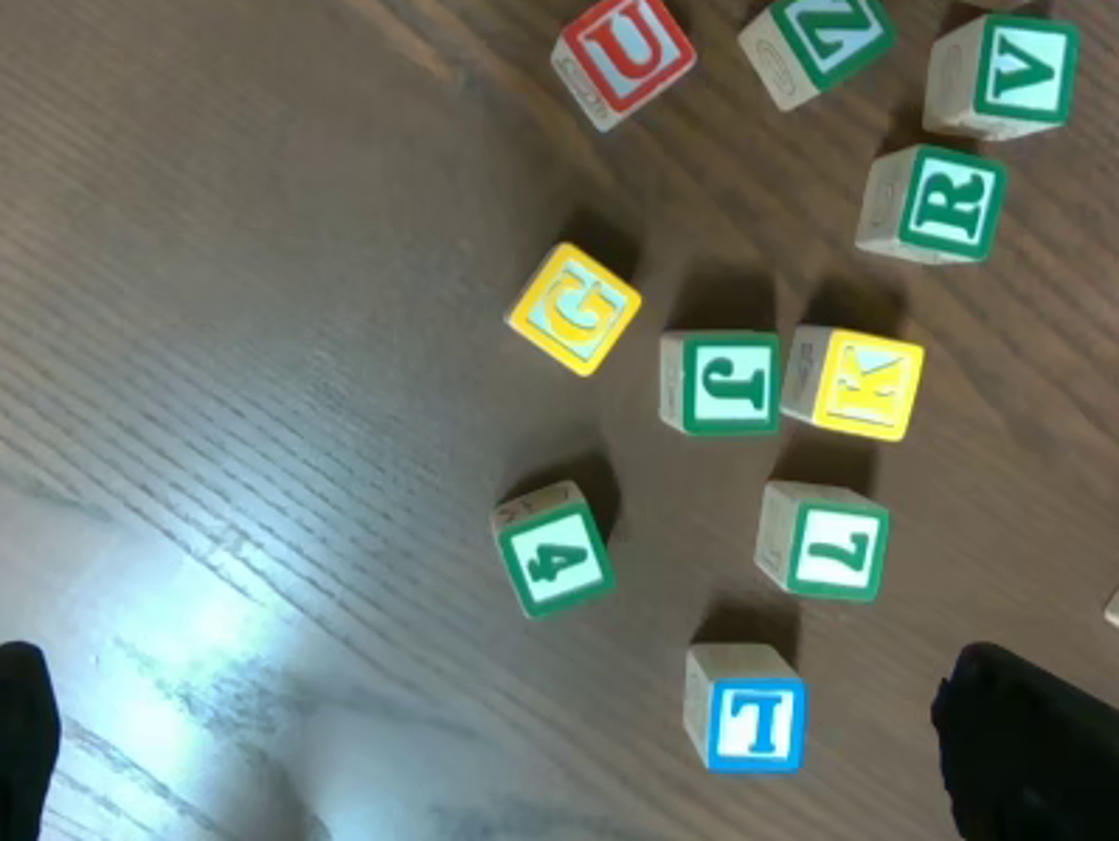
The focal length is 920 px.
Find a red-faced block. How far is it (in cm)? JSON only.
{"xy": [625, 52], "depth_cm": 26.5}
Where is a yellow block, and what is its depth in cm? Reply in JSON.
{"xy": [867, 375], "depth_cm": 27.5}
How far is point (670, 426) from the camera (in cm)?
30.5
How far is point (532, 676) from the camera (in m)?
0.310
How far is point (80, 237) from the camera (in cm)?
29.2
